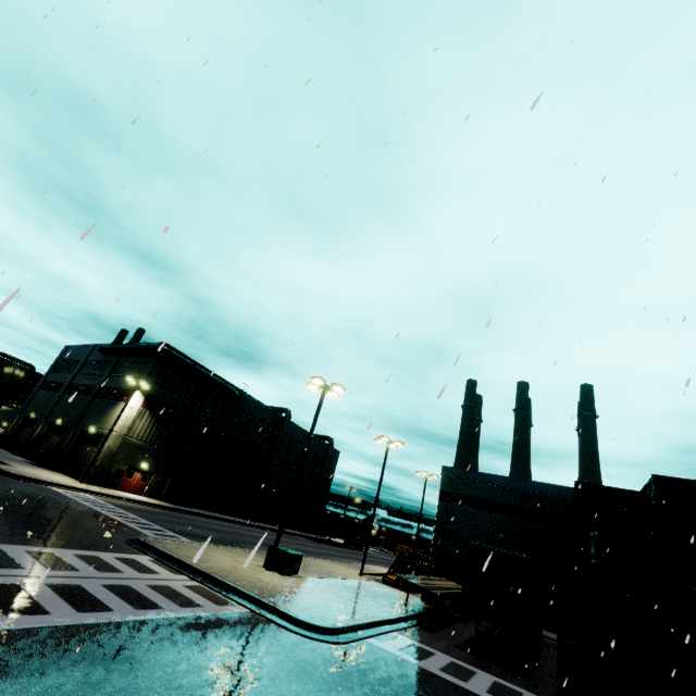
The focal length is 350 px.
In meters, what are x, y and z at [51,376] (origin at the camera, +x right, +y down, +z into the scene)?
(-40.56, 3.94, 47.62)

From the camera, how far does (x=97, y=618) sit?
24.9ft

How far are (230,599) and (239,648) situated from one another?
12.9 feet

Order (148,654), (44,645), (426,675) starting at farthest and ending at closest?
(426,675) > (148,654) > (44,645)

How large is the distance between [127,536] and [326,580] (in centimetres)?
1044

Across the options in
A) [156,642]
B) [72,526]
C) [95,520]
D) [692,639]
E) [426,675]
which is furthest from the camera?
[95,520]

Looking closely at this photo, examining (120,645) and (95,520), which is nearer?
(120,645)

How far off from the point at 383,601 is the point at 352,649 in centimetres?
866

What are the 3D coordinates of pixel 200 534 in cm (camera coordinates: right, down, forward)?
(-1017, 1287, 2402)

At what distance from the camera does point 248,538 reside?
29.6 meters

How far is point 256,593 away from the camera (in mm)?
12266

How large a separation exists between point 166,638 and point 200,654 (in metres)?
0.87

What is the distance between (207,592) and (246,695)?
637 cm

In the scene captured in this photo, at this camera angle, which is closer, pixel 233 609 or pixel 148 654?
pixel 148 654

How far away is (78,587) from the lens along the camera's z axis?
29.3 ft

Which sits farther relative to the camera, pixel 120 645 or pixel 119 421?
pixel 119 421

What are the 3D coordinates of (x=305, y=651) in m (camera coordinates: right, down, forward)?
(-1.13, 8.00, 9.16)

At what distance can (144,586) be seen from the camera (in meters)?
10.4

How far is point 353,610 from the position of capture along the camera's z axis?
46.0ft

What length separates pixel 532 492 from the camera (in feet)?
105

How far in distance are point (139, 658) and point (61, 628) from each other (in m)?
1.73

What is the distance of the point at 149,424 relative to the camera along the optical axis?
120 feet

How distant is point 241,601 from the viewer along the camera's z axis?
11531 millimetres
